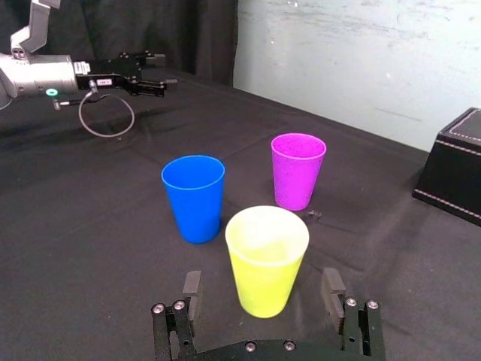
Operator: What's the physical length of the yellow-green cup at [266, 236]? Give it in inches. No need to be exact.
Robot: 4 inches
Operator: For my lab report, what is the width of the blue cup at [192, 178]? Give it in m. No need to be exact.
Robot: 0.05 metres
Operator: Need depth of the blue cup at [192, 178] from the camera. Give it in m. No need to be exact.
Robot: 0.34 metres
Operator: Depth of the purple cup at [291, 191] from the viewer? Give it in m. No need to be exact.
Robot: 0.35 metres
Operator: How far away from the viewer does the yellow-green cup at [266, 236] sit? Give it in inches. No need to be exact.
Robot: 10 inches
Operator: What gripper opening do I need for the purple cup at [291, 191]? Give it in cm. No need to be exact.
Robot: 5 centimetres
